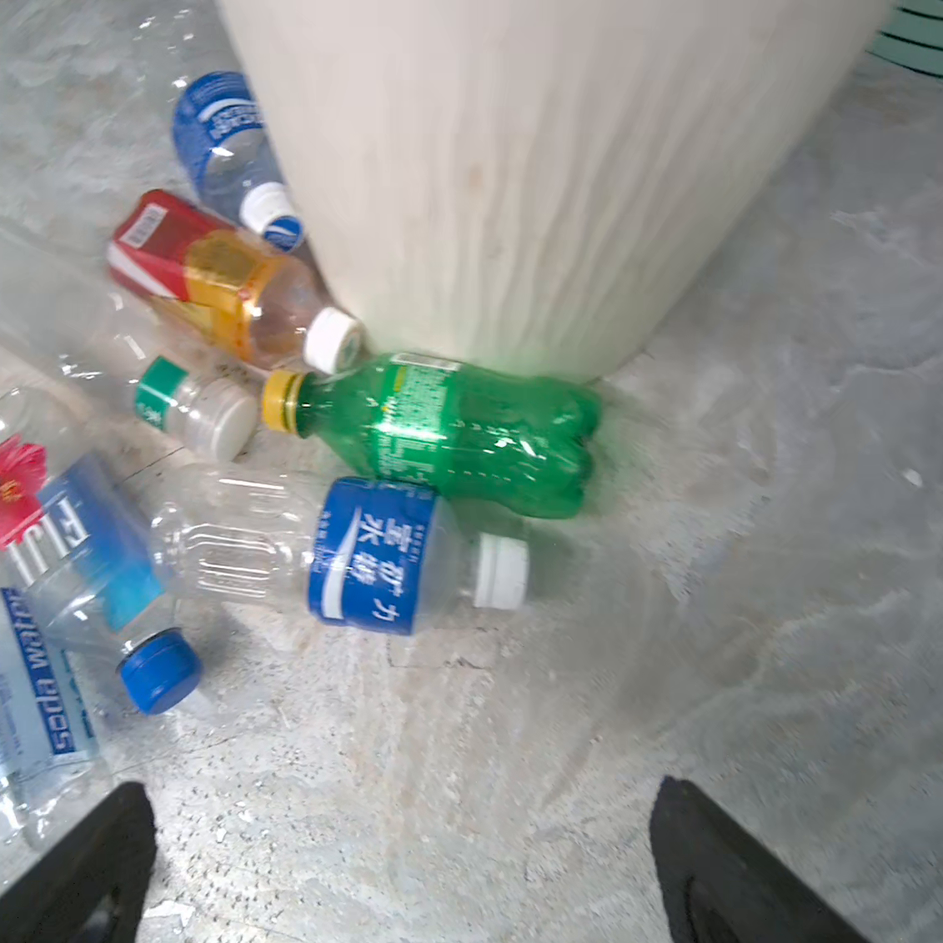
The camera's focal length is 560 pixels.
Coming at the green bottle seen at (462, 428) from the side opposite the yellow cap seen at (278, 401): is that the right or left in the camera image?
=> right
After flipping this image so top swaps with bottom, is the yellow cap seen at (278, 401) on the left or right?
=> left
